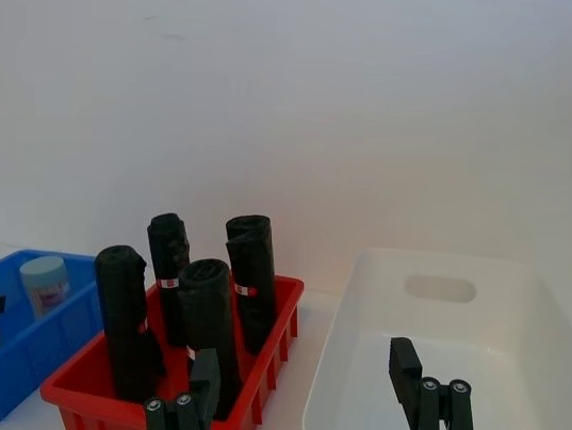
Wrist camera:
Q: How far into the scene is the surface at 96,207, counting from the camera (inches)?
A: Around 27.2 in
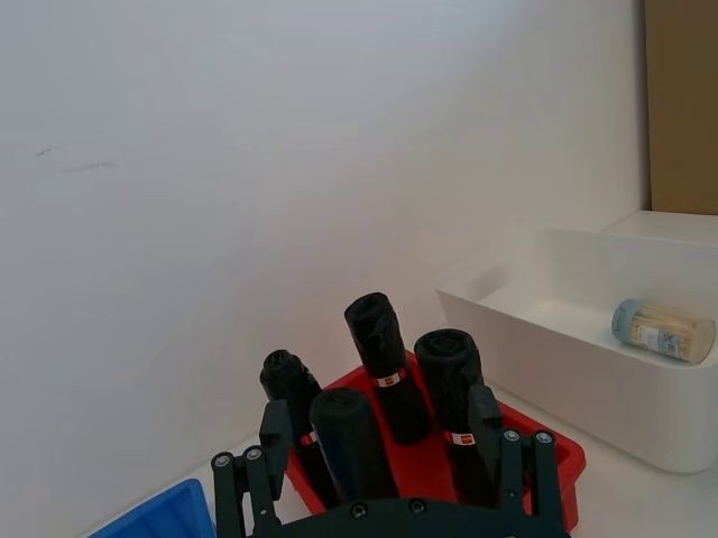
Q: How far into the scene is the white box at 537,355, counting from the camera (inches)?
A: Around 16.0 in
